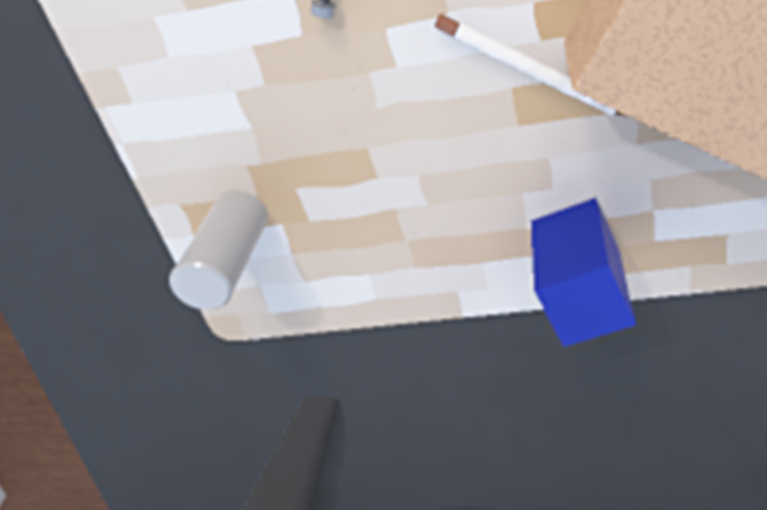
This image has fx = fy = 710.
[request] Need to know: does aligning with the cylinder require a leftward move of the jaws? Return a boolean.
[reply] true
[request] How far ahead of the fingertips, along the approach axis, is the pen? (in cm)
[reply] 26.0 cm
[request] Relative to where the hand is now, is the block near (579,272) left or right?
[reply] right
